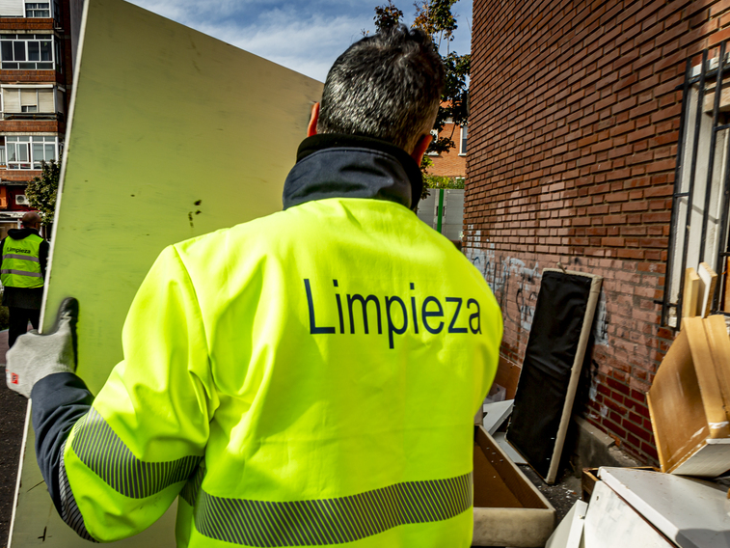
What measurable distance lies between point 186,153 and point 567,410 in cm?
352

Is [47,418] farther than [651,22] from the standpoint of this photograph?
No

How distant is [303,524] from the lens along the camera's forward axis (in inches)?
33.6

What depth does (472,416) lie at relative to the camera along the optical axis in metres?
1.14

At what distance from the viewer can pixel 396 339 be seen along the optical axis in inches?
38.2

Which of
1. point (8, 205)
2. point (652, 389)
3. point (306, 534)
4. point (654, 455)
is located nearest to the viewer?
point (306, 534)

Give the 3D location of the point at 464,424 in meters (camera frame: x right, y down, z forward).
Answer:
(0.20, 0.31, 1.12)

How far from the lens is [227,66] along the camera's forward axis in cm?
161

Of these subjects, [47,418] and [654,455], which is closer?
[47,418]

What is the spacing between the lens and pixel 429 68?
115 centimetres

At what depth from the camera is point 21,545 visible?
1267 mm

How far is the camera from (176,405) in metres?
0.82

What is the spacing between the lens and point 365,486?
92 cm

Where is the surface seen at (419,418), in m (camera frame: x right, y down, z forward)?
(0.10, 0.27, 1.02)

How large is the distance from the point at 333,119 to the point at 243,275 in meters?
0.43

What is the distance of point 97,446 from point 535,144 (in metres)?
5.16

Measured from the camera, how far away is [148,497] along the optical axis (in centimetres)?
87

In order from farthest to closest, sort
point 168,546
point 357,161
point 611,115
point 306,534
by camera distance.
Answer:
point 611,115, point 168,546, point 357,161, point 306,534

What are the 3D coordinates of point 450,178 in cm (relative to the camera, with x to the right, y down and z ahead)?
(358, -406, 2456)

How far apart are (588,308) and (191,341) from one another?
379 cm

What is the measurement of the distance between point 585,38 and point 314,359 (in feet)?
14.9

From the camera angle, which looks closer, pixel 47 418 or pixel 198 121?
pixel 47 418

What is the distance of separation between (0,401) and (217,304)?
580cm
